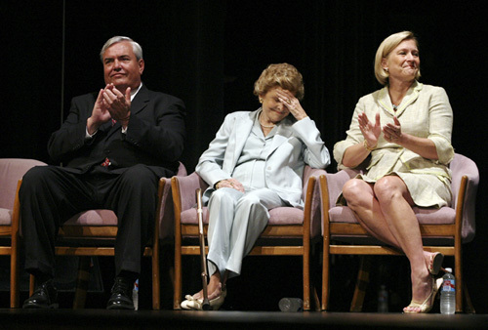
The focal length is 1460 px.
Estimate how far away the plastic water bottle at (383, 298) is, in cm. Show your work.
Edge pixels: (383, 284), (383, 312)
True span ≈ 16.4 cm
Apparent span = 312 − 284 = 28 px
Depth = focal length × true span / apparent span = 1460 × 16.4 / 28 = 855.1 cm
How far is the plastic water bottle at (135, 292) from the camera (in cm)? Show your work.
Edge pixels: (136, 279), (136, 310)
True span ≈ 15.4 cm
Apparent span = 310 − 279 = 31 px
Depth = focal length × true span / apparent span = 1460 × 15.4 / 31 = 725.3 cm
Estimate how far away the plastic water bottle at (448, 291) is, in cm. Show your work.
Edge pixels: (447, 267), (447, 314)
True span ≈ 22.0 cm
Apparent span = 314 − 267 = 47 px
Depth = focal length × true span / apparent span = 1460 × 22.0 / 47 = 683.4 cm
